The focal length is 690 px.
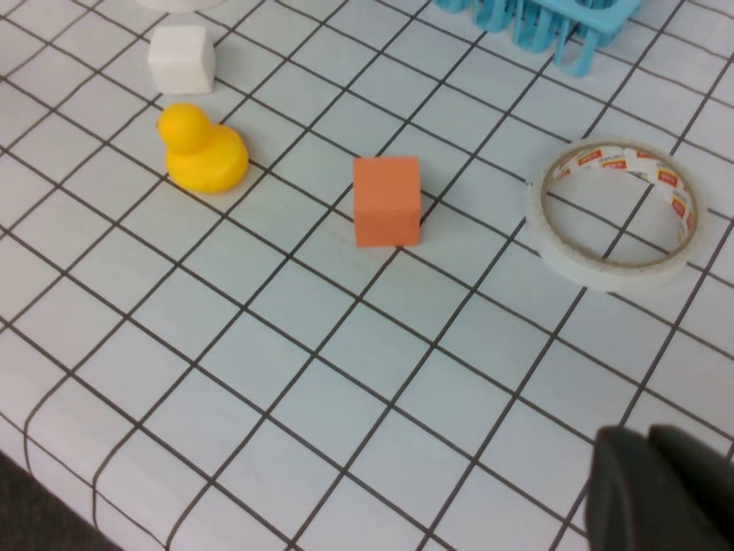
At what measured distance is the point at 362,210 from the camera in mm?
368

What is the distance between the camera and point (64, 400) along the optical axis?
1.172 feet

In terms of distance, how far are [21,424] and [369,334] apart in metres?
0.18

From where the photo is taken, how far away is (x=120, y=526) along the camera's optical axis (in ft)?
1.10

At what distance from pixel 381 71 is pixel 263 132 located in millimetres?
91

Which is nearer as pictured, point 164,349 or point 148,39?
point 164,349

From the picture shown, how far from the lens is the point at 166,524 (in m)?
0.33

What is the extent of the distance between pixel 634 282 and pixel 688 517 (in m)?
0.30

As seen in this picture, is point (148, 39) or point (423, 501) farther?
point (148, 39)

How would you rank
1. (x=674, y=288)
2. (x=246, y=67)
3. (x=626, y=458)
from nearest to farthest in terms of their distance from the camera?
(x=626, y=458)
(x=674, y=288)
(x=246, y=67)

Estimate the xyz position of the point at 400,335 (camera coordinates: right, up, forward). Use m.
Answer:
(0.023, -0.028, 0.369)

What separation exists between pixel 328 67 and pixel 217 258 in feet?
0.53

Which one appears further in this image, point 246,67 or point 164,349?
point 246,67

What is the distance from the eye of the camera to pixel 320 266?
1.285 feet

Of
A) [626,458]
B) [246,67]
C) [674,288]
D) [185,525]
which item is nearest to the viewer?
[626,458]

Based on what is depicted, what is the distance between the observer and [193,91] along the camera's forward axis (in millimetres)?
458

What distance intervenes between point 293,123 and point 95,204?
0.13m

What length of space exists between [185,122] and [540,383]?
24.2 cm

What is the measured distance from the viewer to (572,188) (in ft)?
1.35

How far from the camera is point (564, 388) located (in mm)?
352

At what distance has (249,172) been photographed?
42.6 cm

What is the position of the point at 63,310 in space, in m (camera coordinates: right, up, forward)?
(-0.161, -0.015, 0.383)

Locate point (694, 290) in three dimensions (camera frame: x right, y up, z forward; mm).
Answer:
(182, -4, 378)
